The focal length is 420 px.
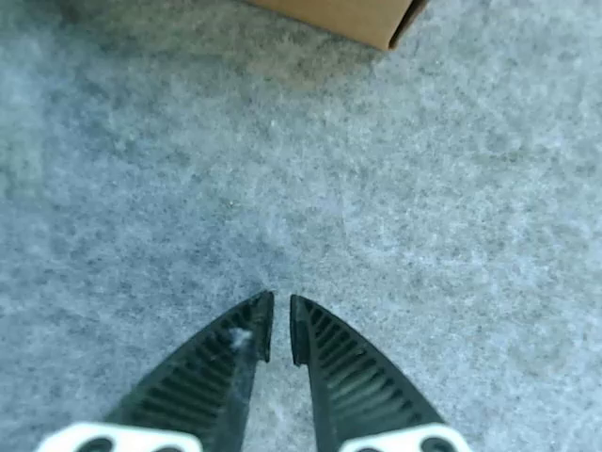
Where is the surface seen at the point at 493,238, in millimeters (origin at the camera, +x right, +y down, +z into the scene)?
(61, 4, 143)

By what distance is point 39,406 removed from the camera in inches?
4.77

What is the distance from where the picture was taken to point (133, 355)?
126mm

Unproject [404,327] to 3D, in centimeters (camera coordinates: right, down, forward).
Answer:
(3.0, 3.2, 13.7)

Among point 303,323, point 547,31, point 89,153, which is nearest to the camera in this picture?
point 303,323

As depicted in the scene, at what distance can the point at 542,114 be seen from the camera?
149mm

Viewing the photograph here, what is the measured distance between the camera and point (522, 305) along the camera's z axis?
14.2 cm

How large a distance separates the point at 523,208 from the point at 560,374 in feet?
0.18

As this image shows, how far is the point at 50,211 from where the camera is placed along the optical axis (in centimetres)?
12.8

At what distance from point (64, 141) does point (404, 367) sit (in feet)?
0.42

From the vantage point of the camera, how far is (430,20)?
14.7cm

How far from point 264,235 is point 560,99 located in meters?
0.11

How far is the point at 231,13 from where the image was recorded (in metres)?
0.14

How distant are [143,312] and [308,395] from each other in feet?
0.18

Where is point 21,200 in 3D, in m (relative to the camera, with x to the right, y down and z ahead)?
(-0.087, -0.008, 0.128)

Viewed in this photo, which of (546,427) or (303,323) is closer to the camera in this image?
(303,323)

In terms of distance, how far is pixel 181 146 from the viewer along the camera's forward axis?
13.4 centimetres

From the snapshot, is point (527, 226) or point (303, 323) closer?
point (303, 323)

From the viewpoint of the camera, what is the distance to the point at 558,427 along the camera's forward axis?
139mm

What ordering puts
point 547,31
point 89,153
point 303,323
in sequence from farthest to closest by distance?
1. point 547,31
2. point 89,153
3. point 303,323

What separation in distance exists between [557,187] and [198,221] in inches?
4.79

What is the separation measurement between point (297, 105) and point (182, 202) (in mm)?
48

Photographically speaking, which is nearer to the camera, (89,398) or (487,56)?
(89,398)
